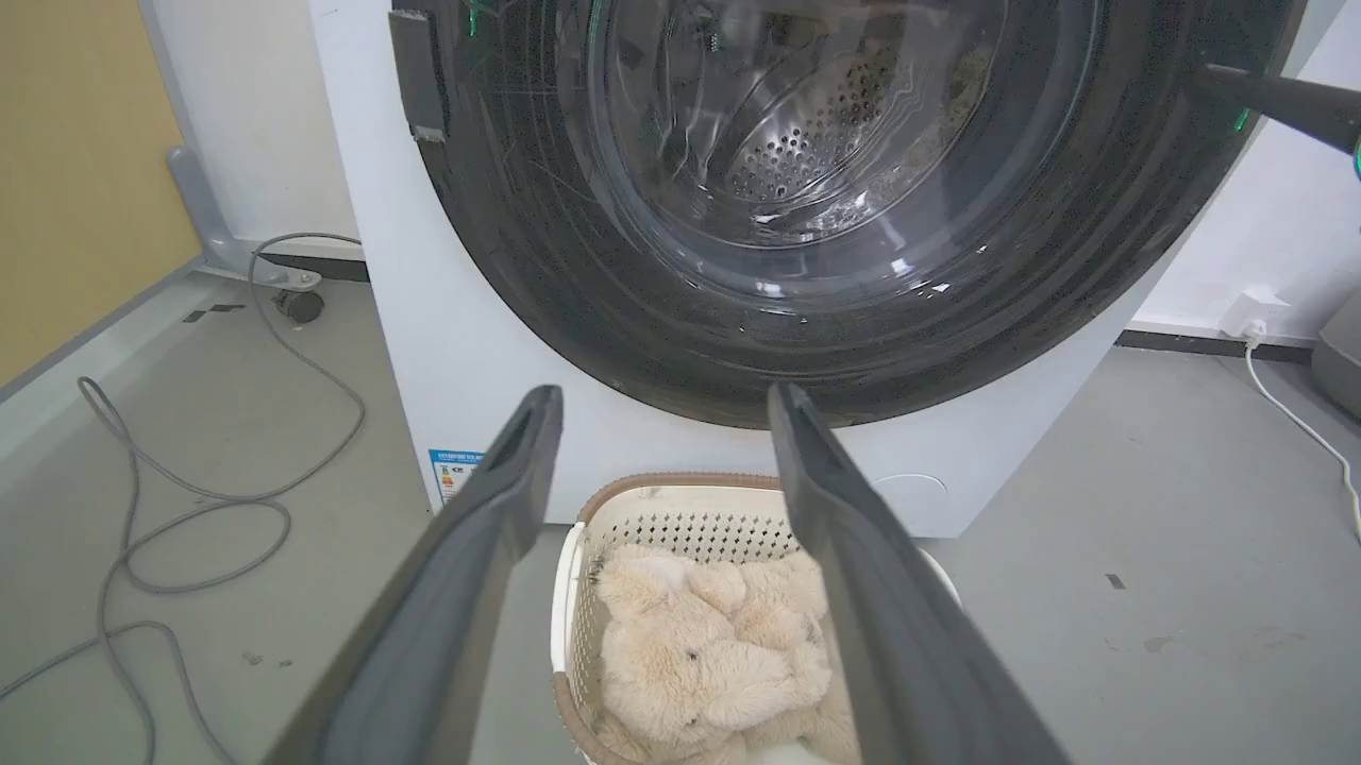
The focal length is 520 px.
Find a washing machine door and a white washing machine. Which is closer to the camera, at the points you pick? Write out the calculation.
Washing machine door: pixel (510, 255), depth ≈ 33.8 cm
White washing machine: pixel (447, 351), depth ≈ 42.2 cm
Compare the depths: 33.8 < 42.2
Closer: washing machine door
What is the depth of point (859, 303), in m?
0.409
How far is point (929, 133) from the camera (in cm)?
37.5
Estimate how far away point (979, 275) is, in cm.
38.1
